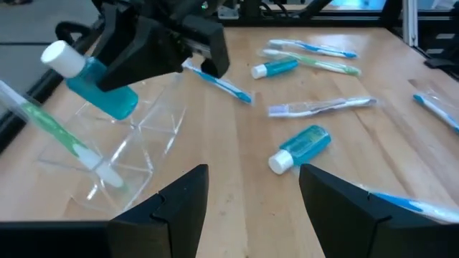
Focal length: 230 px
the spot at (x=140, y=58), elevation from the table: 12.5 cm.
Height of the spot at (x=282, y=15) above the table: 2.1 cm.
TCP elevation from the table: 14.1 cm.
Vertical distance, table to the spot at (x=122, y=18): 14.4 cm.
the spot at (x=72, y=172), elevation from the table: 0.0 cm.
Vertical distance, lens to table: 23.3 cm.
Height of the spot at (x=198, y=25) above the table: 15.6 cm.
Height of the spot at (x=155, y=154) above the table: 0.0 cm.
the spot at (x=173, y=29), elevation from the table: 14.6 cm.
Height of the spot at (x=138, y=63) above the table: 12.0 cm.
